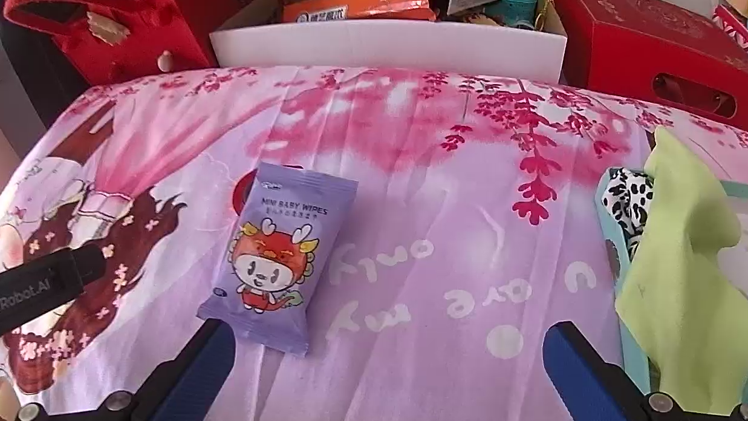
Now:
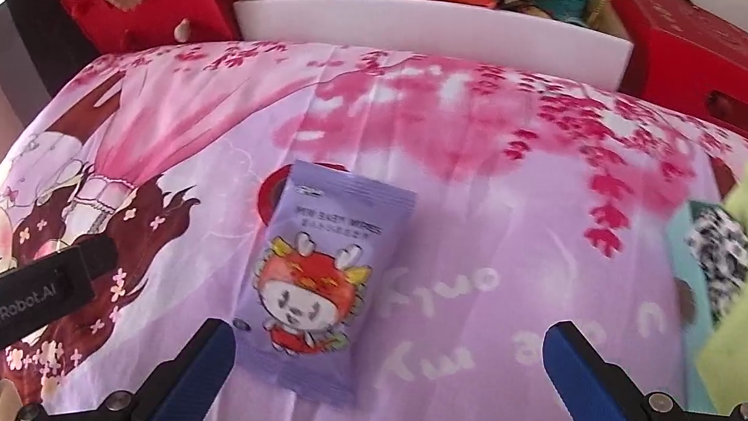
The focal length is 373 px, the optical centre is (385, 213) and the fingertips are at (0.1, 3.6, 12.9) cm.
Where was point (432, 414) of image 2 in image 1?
[375, 359]
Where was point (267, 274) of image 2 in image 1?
[238, 250]
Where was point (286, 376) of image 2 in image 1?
[256, 331]
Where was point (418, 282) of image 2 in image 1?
[363, 254]
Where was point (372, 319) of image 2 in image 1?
[324, 284]
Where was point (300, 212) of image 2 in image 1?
[264, 202]
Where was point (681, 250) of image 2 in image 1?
[604, 213]
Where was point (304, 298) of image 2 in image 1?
[267, 266]
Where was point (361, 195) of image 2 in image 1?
[312, 186]
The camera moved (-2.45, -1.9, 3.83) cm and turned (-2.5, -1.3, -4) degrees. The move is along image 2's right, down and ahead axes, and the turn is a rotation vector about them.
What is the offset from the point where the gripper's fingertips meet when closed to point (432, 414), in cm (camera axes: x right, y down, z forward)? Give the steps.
In image 1: (375, 359)
Lens distortion: too large to triangulate
Estimated depth: about 13.5 cm
Right of the camera: about 1.9 cm
Down from the camera: about 8.1 cm
Offset = (right, down, depth) - fingertips = (1.9, 8.1, 13.5) - (0.1, 3.6, 12.9) = (1.8, 4.5, 0.6) cm
Between the fingers? no
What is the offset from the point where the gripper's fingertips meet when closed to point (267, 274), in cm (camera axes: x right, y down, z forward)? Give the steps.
In image 1: (238, 250)
Lens distortion: small
Without the rotation = (238, 250) rotated by (2.5, 1.3, 4) degrees = (246, 223)
Parallax in y = 223 - 274 = -51 px
Pixels from centre = 223 - 213 = 10 px
Depth = (focal length * move down - pixels from centre * move ahead) / parallax = (373 * (-1.9) - 10 * 3.83) / (-51) = (-708.7 - 38.3) / (-51) = -747 / (-51) = 14.6 cm
Right of the camera: about -4.8 cm
Down from the camera: about 2.5 cm
Offset = (right, down, depth) - fingertips = (-4.8, 2.5, 14.6) - (0.1, 3.6, 12.9) = (-4.9, -1.1, 1.7) cm
Between the fingers? no
